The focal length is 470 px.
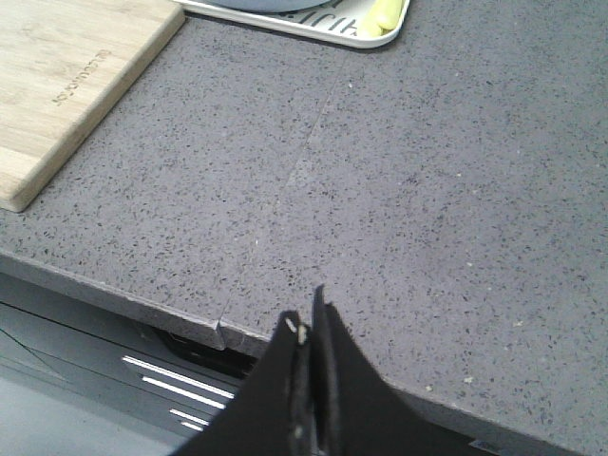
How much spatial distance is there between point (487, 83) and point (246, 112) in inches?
8.11

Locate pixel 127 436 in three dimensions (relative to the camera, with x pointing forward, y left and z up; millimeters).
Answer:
(1045, 383, -486)

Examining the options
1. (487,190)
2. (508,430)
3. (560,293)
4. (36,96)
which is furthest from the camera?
(36,96)

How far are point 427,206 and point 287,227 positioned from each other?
97 millimetres

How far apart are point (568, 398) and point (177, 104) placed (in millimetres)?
331

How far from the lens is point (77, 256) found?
29.5 centimetres

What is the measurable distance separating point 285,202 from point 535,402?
7.34 inches

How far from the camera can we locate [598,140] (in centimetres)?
36.3

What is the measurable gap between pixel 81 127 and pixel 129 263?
0.124m

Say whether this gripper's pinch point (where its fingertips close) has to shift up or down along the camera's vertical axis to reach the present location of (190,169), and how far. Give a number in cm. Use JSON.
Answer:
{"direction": "up", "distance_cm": 6.6}

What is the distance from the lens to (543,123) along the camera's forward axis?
0.372 metres

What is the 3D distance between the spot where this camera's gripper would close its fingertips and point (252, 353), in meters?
0.176

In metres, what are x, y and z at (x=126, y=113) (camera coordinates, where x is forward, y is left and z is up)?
(0.371, 0.137, 0.082)

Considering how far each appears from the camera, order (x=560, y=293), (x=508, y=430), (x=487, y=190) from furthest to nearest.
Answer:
(x=487, y=190) > (x=560, y=293) > (x=508, y=430)

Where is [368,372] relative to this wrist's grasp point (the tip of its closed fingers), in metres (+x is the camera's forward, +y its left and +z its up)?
(-0.034, -0.009, 0.004)

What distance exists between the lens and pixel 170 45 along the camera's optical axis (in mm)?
422

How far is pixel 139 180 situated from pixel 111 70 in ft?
0.367

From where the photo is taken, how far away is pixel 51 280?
30.3cm

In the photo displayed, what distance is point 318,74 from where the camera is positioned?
0.402m

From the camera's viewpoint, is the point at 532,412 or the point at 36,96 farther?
the point at 36,96

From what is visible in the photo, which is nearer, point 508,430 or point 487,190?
point 508,430

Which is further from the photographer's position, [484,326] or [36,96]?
[36,96]

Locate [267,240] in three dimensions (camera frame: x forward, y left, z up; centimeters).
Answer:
(30.3, 2.2, -1.5)

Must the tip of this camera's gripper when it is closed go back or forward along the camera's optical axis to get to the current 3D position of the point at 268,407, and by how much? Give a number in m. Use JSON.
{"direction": "back", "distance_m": 0.044}

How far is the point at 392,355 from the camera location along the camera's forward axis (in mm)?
261

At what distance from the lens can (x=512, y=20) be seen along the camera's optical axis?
455mm

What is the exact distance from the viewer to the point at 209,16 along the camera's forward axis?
44.9 cm
